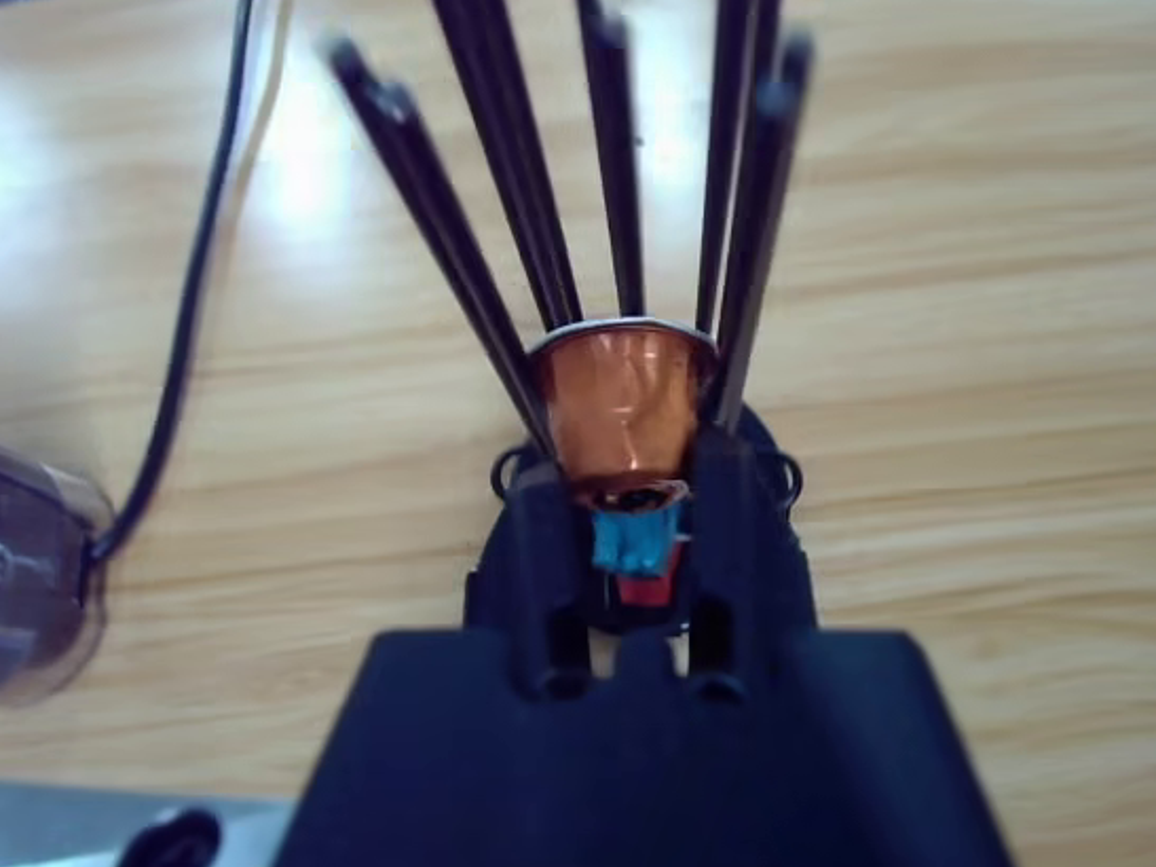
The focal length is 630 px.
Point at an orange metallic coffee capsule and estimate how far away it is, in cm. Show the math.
Pixel: (624, 379)
Opposite edges: (619, 320), (634, 491)
Apparent size = sqrt((634 - 619)^2 + (491 - 320)^2) = 172 px
Actual size ≈ 3.0 cm
Distance from the camera = focal length * actual size / apparent size = 630 * 3.0 / 172 = 11.0 cm
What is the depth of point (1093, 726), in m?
0.23
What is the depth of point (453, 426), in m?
0.27
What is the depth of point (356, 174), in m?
0.31
